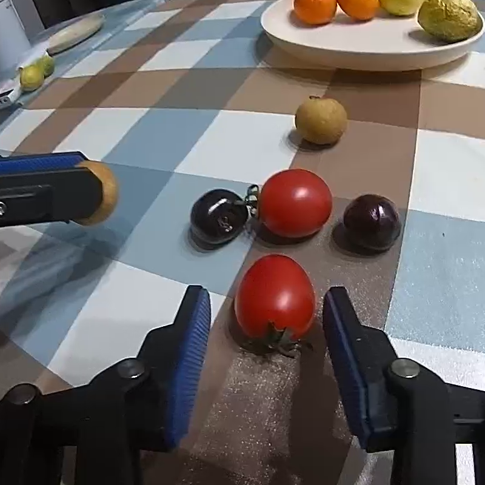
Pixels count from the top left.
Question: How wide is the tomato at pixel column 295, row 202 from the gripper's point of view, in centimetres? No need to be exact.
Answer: I'd estimate 3 centimetres.

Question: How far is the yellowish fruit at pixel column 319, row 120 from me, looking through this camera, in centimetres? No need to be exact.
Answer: Depth: 20 centimetres.

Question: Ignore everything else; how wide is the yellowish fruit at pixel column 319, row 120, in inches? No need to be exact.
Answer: Around 1 inch across.

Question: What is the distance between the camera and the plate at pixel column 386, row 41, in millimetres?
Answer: The depth is 289 millimetres.

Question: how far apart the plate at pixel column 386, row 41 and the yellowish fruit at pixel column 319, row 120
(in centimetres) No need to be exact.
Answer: It comes to 16 centimetres.

